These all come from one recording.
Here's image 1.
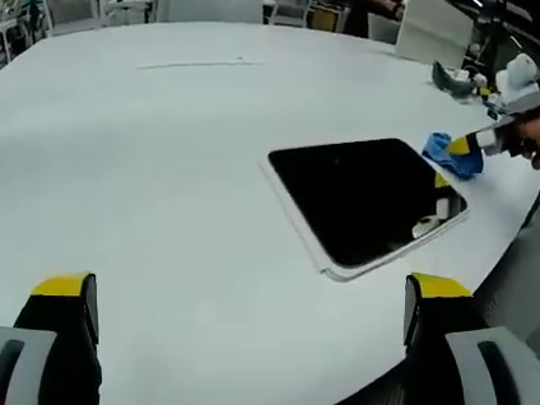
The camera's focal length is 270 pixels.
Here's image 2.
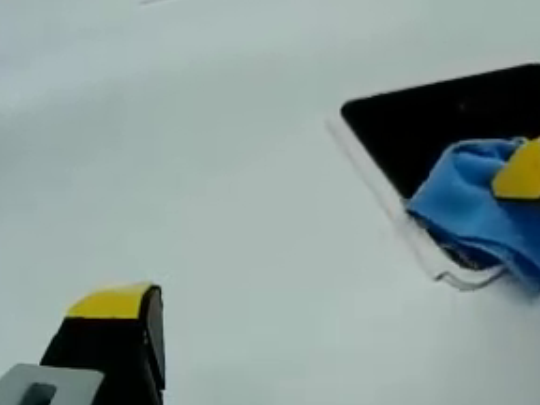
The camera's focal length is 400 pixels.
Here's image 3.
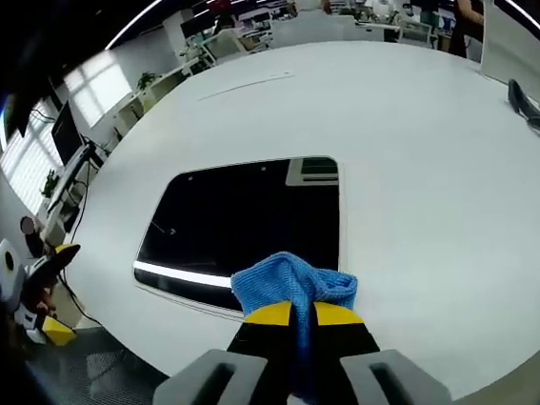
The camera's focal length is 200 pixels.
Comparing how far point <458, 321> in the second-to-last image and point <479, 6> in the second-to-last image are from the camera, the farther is point <479, 6> in the second-to-last image.
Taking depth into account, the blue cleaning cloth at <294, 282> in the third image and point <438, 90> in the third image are 48.7 cm apart.
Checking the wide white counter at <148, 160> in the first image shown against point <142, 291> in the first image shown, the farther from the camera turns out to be the wide white counter at <148, 160> in the first image shown.
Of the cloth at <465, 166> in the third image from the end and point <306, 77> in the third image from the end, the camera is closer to the cloth at <465, 166> in the third image from the end.
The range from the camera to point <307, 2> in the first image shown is 261.7 cm.
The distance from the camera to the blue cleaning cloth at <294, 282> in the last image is 10.8 cm.
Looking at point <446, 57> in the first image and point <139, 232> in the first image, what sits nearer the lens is point <139, 232> in the first image.
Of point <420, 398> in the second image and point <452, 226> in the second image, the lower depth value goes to point <420, 398> in the second image.
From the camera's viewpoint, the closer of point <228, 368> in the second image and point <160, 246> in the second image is point <228, 368> in the second image.
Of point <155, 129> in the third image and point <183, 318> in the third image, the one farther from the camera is point <155, 129> in the third image.
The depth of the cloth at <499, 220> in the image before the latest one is 17.4 cm.
